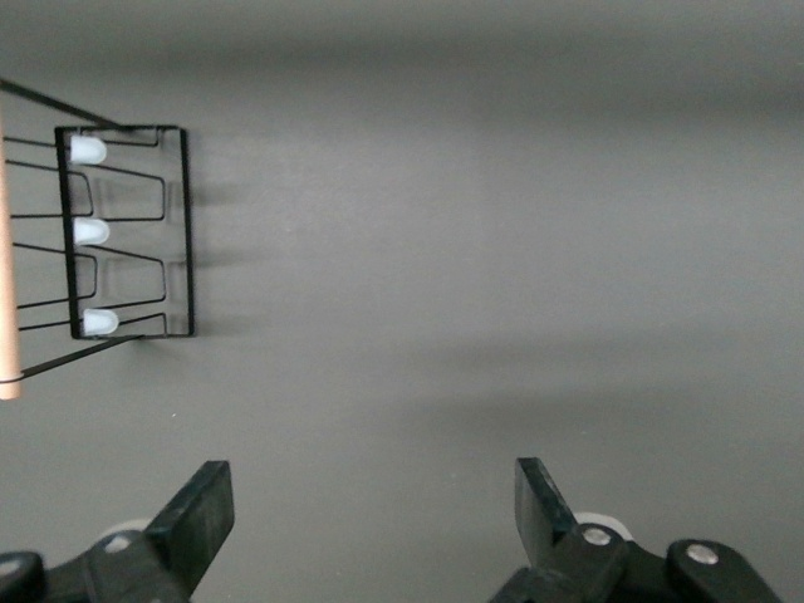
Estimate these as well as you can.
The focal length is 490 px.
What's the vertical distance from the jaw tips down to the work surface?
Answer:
The fingertips are 0.379 meters off the work surface.
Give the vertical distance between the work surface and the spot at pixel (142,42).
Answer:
Relative to the work surface, the height of the spot at pixel (142,42) is 0.000 meters.
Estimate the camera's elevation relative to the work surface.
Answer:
The camera is 0.535 meters above the work surface.
